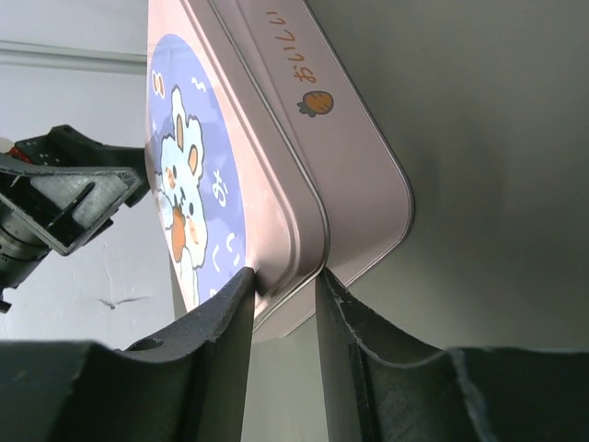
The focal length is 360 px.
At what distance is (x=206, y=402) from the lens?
0.061 metres

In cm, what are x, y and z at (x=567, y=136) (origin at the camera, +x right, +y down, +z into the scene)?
(7.1, -2.3, 9.3)

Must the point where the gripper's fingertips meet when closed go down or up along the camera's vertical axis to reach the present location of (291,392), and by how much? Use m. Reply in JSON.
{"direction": "down", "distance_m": 0.104}

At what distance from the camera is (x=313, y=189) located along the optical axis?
0.123 metres

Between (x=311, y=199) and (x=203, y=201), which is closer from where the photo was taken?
(x=311, y=199)

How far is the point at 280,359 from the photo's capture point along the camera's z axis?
27.6 centimetres

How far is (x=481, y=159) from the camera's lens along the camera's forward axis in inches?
4.51

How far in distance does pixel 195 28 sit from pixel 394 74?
0.085 metres

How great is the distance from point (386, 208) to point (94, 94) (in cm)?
68.6

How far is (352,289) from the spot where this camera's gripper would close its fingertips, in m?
0.049

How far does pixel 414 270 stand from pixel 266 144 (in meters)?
0.077

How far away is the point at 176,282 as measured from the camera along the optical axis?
67.8 centimetres

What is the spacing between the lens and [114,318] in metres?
0.746

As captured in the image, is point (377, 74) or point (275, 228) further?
point (377, 74)

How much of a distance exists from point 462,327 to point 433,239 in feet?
0.107

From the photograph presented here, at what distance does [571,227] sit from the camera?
0.309 feet

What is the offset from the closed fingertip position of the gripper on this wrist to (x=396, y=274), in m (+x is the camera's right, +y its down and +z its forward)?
(0.047, 0.002, 0.006)

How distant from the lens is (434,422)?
0.037 meters

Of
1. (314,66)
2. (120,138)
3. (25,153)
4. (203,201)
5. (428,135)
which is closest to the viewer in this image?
(428,135)

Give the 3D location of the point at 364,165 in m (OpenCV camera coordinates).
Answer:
(0.026, -0.022, 0.135)

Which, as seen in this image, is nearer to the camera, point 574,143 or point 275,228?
point 574,143

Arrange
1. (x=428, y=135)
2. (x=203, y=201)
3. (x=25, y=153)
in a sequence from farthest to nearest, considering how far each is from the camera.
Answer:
(x=25, y=153)
(x=203, y=201)
(x=428, y=135)

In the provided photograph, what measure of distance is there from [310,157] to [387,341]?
0.074 metres

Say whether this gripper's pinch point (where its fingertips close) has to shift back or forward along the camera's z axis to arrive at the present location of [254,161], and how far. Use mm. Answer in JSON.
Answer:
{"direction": "back", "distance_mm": 21}

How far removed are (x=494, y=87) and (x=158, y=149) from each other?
21.1 cm

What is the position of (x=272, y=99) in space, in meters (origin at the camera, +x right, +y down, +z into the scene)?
(-0.008, -0.047, 0.138)

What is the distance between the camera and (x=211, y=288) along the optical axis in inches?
7.64
